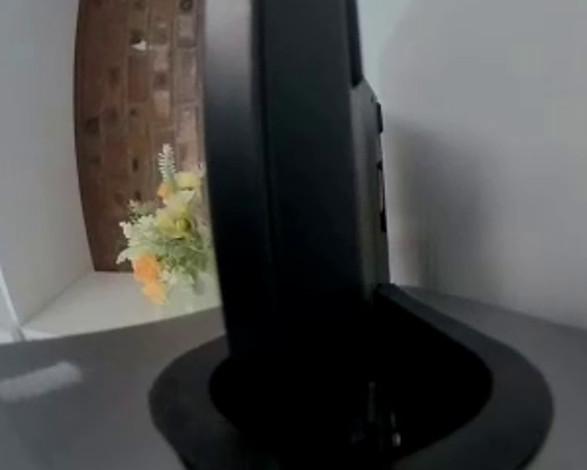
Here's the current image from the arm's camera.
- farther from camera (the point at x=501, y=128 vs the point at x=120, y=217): The point at x=120, y=217.
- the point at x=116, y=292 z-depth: 55 cm.
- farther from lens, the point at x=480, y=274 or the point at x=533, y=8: The point at x=480, y=274.
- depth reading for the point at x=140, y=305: 51 cm.
